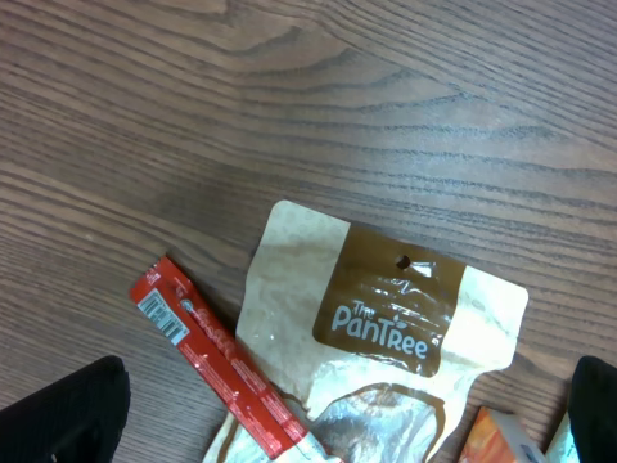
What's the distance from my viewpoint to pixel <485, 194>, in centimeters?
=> 22.6 cm
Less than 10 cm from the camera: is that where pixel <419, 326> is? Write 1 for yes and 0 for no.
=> 0
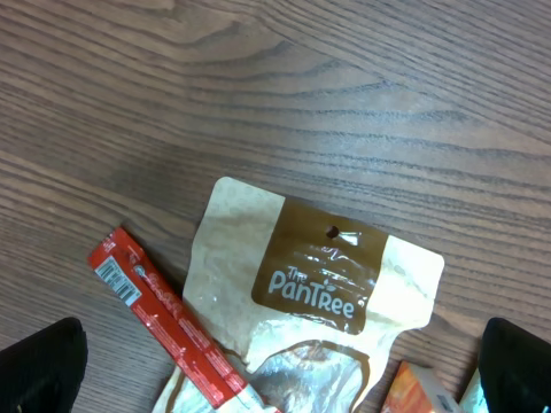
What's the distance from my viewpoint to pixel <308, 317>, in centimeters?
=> 21.7 cm
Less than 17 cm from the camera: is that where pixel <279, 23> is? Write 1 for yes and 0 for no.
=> 0
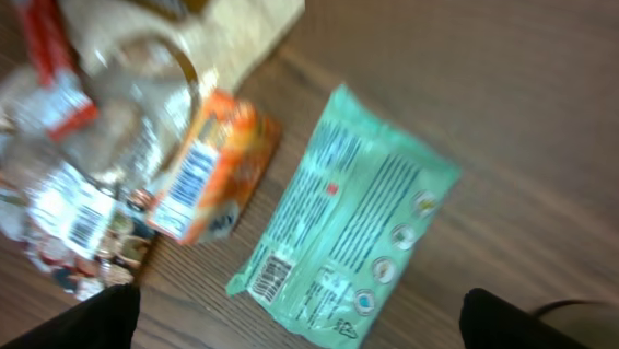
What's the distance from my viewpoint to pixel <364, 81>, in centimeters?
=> 20.4 cm
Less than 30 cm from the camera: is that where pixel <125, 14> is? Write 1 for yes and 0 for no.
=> 1
